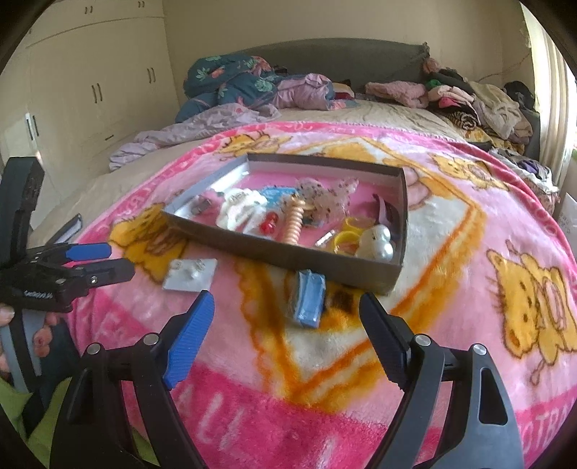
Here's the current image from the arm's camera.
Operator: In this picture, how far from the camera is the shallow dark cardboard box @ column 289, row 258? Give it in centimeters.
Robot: 21.1 centimeters.
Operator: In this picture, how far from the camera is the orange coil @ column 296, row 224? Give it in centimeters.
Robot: 24.2 centimeters.
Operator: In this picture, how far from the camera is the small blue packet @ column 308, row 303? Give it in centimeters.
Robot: 16.9 centimeters.
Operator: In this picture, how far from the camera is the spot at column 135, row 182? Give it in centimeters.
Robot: 57.3 centimeters.
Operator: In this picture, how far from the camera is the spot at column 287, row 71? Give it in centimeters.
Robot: 164.4 centimeters.
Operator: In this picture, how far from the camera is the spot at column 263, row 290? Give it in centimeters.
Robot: 21.2 centimeters.
